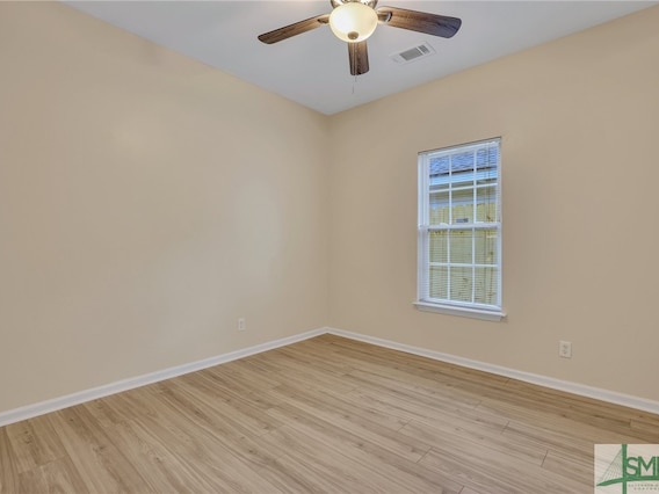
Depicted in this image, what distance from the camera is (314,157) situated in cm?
426

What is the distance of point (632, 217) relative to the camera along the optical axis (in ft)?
7.61

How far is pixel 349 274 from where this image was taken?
4.15 metres

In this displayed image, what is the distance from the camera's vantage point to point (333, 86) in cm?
356

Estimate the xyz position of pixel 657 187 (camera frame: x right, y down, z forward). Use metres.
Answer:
(2.29, -0.42, 2.23)

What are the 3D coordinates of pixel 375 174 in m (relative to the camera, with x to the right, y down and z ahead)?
(0.55, -0.85, 3.89)

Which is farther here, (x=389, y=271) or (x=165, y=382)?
(x=389, y=271)

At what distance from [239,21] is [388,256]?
8.46 feet

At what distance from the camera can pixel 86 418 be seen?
231 cm

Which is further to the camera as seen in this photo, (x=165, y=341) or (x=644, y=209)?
(x=165, y=341)

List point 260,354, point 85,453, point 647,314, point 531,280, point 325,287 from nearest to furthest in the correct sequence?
1. point 85,453
2. point 647,314
3. point 531,280
4. point 260,354
5. point 325,287

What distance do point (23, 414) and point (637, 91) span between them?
4799 mm

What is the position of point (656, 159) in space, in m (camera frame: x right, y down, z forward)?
(2.28, -0.61, 2.23)

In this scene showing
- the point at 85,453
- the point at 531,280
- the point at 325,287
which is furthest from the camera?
the point at 325,287

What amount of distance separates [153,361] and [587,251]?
3.65 meters

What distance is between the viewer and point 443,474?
168 centimetres

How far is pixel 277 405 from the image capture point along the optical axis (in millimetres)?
2449

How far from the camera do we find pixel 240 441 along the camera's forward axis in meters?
2.02

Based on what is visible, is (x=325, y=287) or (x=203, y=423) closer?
(x=203, y=423)

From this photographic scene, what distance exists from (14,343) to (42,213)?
2.89ft

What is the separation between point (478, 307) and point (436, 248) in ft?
2.36

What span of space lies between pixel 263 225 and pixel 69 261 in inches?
67.9

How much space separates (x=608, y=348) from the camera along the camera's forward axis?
2419mm
